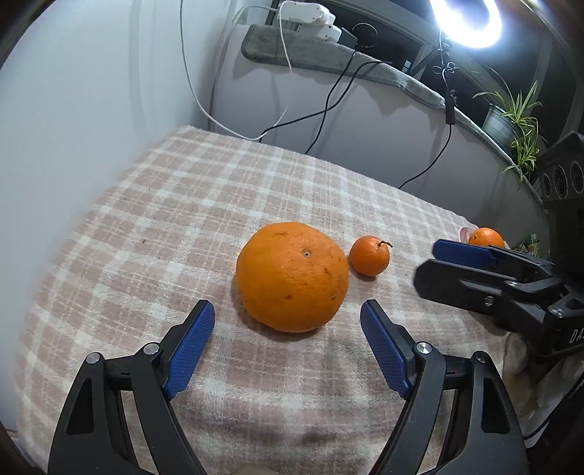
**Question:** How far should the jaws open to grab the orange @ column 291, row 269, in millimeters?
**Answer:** Close to 68 millimeters.

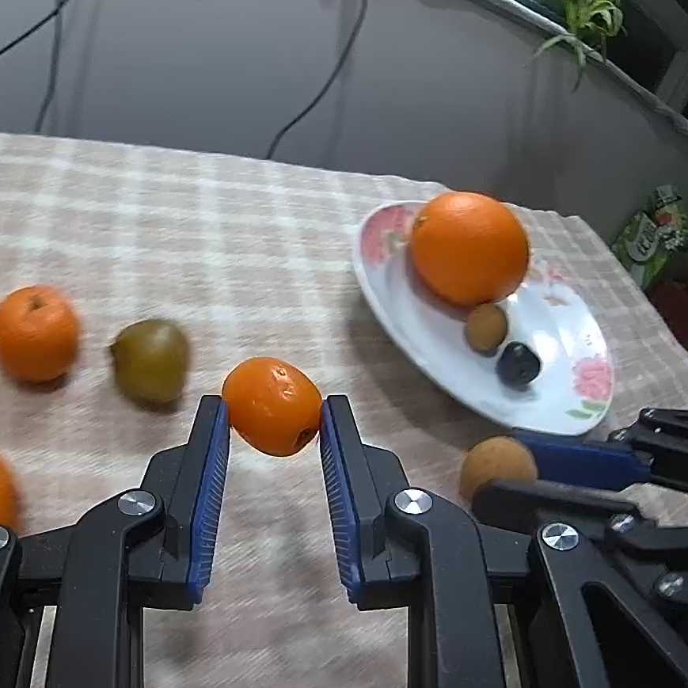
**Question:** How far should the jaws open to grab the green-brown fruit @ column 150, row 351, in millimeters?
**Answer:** Close to 30 millimeters.

